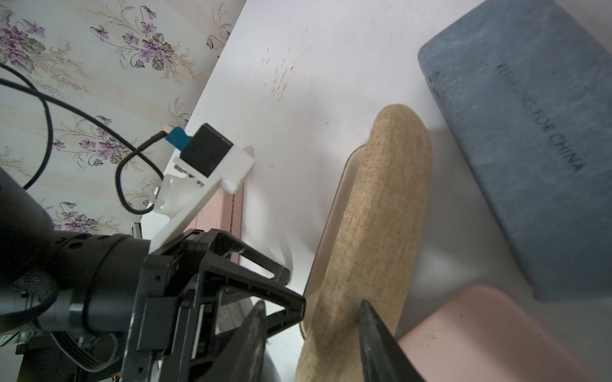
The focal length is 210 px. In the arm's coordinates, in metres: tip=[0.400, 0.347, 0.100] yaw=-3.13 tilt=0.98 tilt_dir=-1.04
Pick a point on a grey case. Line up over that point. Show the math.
Grey case: at (517, 70)
Where the gripper would land: (308, 311)
Error right in the picture ≈ 0.101 m
Error up in the picture ≈ 0.113 m
Picture right, in the arm's axes = (cos(yaw), sin(yaw)) = (cos(-3.13), sin(-3.13)) = (-1.000, -0.012)
Picture up, in the arm's axes = (-sin(yaw), cos(yaw)) = (0.012, -1.000)
Move = error right * picture right + error up * picture up = 0.101 * (-1.000, -0.012) + 0.113 * (0.012, -1.000) = (-0.100, -0.114) m
Goal = tip + move = (0.400, 0.347) + (-0.100, -0.114) = (0.300, 0.233) m
Distance to move = sqrt((-0.100)^2 + (-0.114)^2) = 0.152 m
Lined up before the move (within 0.02 m)? 0.152 >= 0.02, so no
